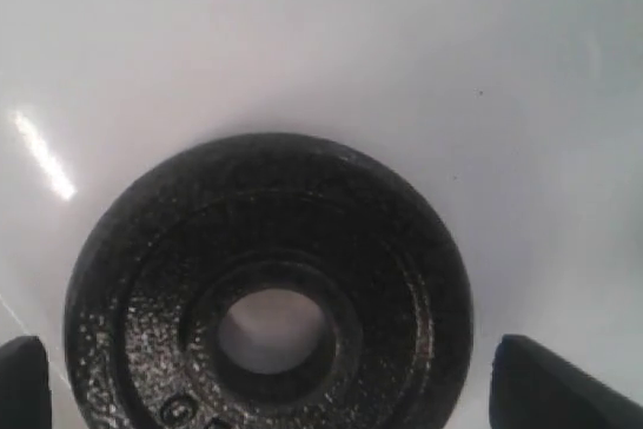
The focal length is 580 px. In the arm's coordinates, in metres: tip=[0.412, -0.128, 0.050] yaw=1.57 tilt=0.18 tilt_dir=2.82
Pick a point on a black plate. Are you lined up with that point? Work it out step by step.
Black plate: pixel (269, 325)
Where the gripper would land: (265, 332)
Offset right in the picture ≈ 0.001 m
Offset up in the picture ≈ 0.002 m
Picture right, in the arm's axes = (cos(yaw), sin(yaw)) = (cos(1.57), sin(1.57)) = (0.001, 1.000)
Picture up, in the arm's axes = (-sin(yaw), cos(yaw)) = (-1.000, 0.001)
Move = offset right × picture right + offset up × picture up = 0.001 × (0.001, 1.000) + 0.002 × (-1.000, 0.001) = (-0.002, 0.001) m
New position = tip + move = (0.412, -0.128) + (-0.002, 0.001) = (0.410, -0.127) m
Length of the move = √((-0.002)² + 0.001²) = 0.002 m
Lined up (within 0.02 m)? 0.002 < 0.02, so yes
